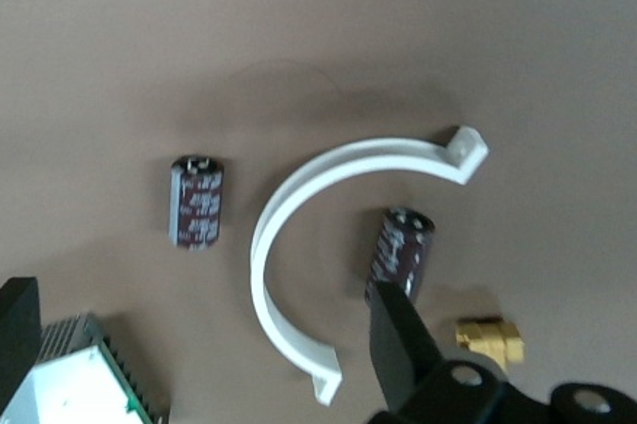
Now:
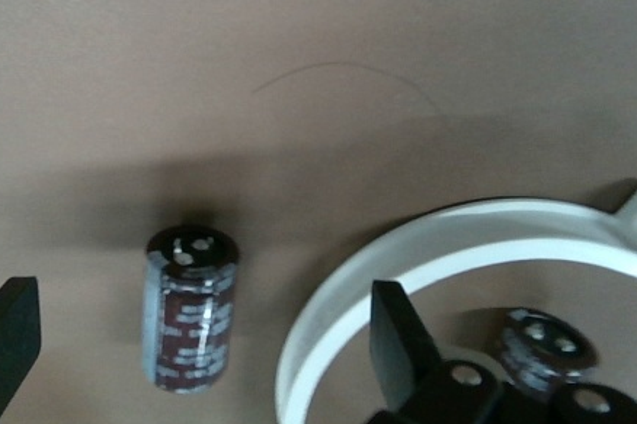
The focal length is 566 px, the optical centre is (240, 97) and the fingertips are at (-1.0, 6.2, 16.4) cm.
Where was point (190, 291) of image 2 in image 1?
[196, 187]
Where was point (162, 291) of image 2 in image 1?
[181, 185]
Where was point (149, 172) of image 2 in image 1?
[172, 123]
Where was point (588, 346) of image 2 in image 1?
[429, 223]
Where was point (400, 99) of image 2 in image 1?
[315, 80]
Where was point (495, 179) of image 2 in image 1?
[373, 126]
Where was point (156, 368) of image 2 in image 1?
[177, 233]
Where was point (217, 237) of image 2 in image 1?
[211, 161]
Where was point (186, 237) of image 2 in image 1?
[194, 160]
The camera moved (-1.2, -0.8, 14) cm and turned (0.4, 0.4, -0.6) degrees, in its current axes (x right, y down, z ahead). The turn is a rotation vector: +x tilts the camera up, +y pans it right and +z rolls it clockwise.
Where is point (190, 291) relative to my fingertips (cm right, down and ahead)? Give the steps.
Match in image 1: (196, 187)
Lens distortion: small
With the camera's turn undone = (196, 187) rotated by (-0.4, -0.4, 0.6) degrees = (191, 191)
Parallax in y = 191 − 291 = -100 px
Pixels from centre = 191 − 97 = 94 px
Depth = (focal length × move down − pixels from centre × move ahead) ÷ parallax = (566 × (-0.8) − 94 × 14) ÷ (-100) = (-452.8 − 1316) ÷ (-100) = -1768.8 ÷ (-100) = 17.7 cm
Right of the camera = (x − centre x) × depth ÷ focal length = (190 − 240) × 17.7 ÷ 566 = -1.6 cm
Down from the camera = (y − centre y) × depth ÷ focal length = (291 − 97) × 17.7 ÷ 566 = 6.1 cm
From the fingertips = (right, down, depth) − fingertips = (-1.6, 6.1, 17.7) − (-1.0, 6.2, 16.4) = (-0.6, -0.1, 1.3) cm
Is that point where the fingertips would close? maybe
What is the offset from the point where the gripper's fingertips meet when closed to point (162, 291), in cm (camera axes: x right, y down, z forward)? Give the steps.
Match in image 1: (181, 185)
Lens distortion: small
With the camera's turn undone = (181, 185) rotated by (-0.4, -0.4, 0.6) degrees = (176, 188)
Parallax in y = 188 − 291 = -103 px
Pixels from centre = 188 − 97 = 91 px
Depth = (focal length × move down − pixels from centre × move ahead) ÷ parallax = (566 × (-0.8) − 91 × 14) ÷ (-103) = (-452.8 − 1274) ÷ (-103) = -1726.8 ÷ (-103) = 16.8 cm
Right of the camera = (x − centre x) × depth ÷ focal length = (162 − 240) × 16.8 ÷ 566 = -2.3 cm
Down from the camera = (y − centre y) × depth ÷ focal length = (291 − 97) × 16.8 ÷ 566 = 5.8 cm
From the fingertips = (right, down, depth) − fingertips = (-2.3, 5.8, 16.8) − (-1.0, 6.2, 16.4) = (-1.3, -0.4, 0.4) cm
Is that point where the fingertips would close? yes
